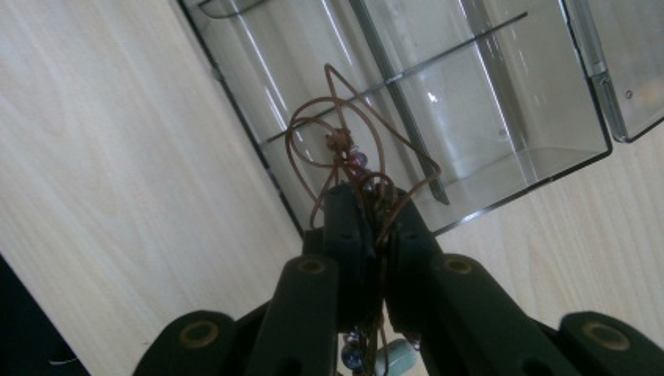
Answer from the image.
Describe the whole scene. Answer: Two dark gripper fingers reach in from the bottom of the view, pinching a looped brown cord strung with beads. Beyond them, a transparent plastic box with internal dividers sits open on a pale wood-grain surface. No items can be seen lying in its compartments, apart from the cord hanging over it, and a dark area shows at the lower left.
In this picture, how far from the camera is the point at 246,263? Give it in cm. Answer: 18.2
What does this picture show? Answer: A black gripper holds a tangle of thin brown cord with beads over a light wooden surface, next to a clear plastic box.
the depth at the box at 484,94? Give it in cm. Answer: 16.8
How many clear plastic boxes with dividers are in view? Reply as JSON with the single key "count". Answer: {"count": 1}
